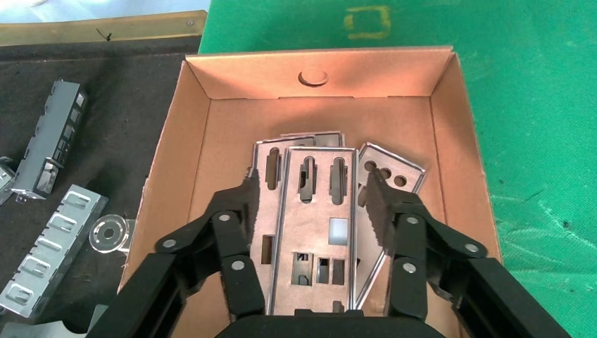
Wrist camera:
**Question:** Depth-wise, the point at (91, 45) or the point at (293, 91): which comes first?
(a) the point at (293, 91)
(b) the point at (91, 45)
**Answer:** a

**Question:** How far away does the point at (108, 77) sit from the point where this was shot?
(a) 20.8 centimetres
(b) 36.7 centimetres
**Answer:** b

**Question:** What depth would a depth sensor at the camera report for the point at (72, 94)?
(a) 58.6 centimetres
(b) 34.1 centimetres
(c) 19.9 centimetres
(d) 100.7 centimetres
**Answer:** b

